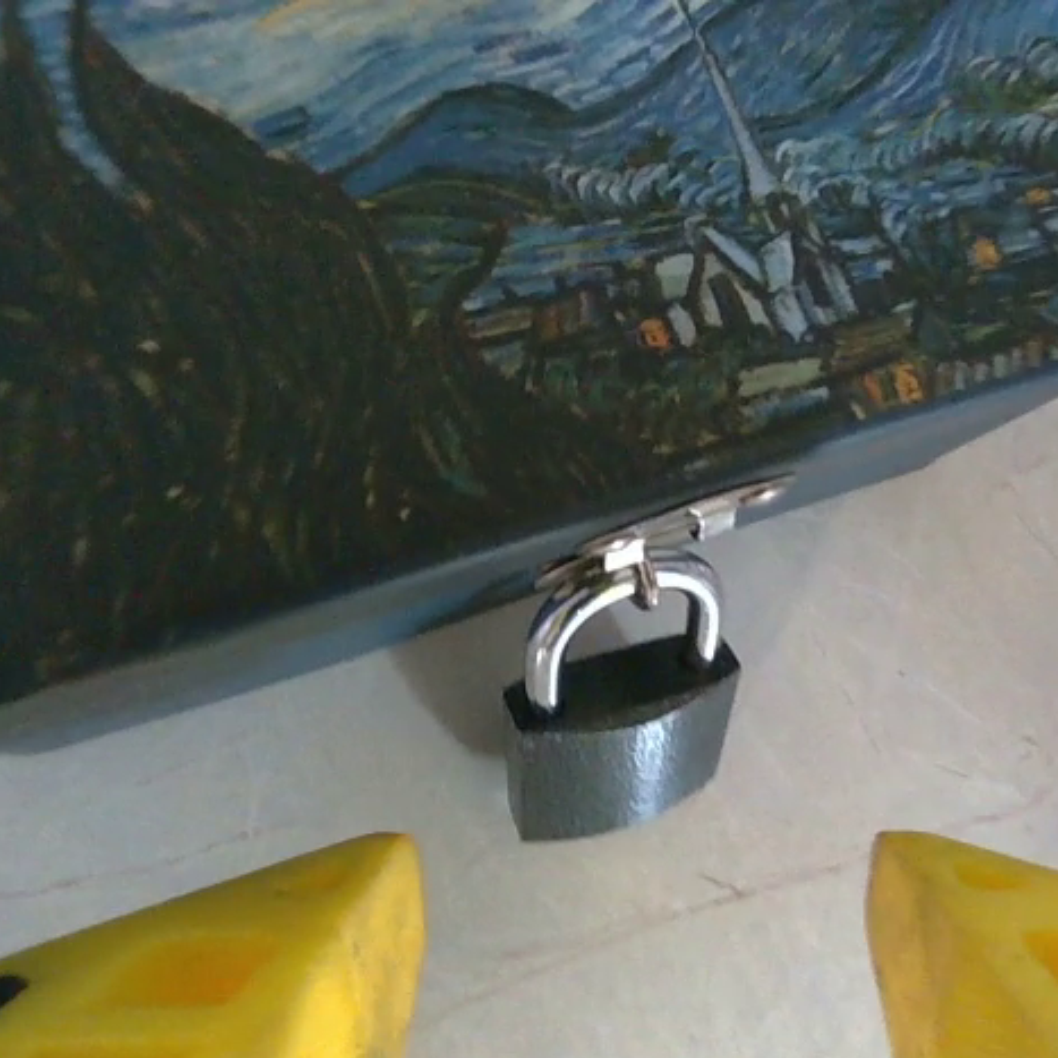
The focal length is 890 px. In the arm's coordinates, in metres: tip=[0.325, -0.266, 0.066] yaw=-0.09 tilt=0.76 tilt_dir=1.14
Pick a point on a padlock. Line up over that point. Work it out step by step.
Padlock: at (621, 735)
Going straight down, the gripper lands at: (563, 854)
Offset right in the image: about 0.003 m
Offset up in the image: about 0.016 m
Image right, in the arm's axes = (cos(yaw), sin(yaw)) = (cos(-0.09), sin(-0.09)) = (0.996, -0.090)
Image up, in the arm's axes = (-sin(yaw), cos(yaw)) = (0.090, 0.996)
Move = offset right * image right + offset up * image up = 0.003 * (0.996, -0.090) + 0.016 * (0.090, 0.996) = (0.004, 0.016) m
Target = tip + move = (0.325, -0.266) + (0.004, 0.016) = (0.329, -0.250) m
Length of the move = sqrt(0.004^2 + 0.016^2) = 0.016 m
Lined up before the move (within 0.02 m)? 0.016 < 0.02, so yes
